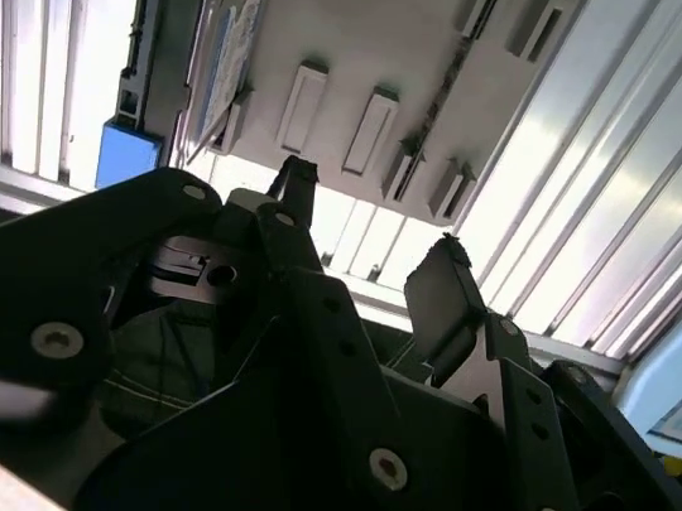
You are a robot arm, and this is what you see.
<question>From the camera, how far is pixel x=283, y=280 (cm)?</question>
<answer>Maybe 9.1 cm.</answer>
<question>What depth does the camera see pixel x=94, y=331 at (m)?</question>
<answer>0.065 m.</answer>
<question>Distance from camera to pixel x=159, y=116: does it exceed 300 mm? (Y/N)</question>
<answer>N</answer>
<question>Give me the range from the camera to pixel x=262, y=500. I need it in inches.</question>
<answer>Roughly 2.4 in from the viewpoint.</answer>
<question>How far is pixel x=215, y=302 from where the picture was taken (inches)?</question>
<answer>Estimated at 4.1 in.</answer>
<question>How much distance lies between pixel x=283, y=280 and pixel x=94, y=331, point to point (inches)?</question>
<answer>Somewhere around 1.4 in.</answer>
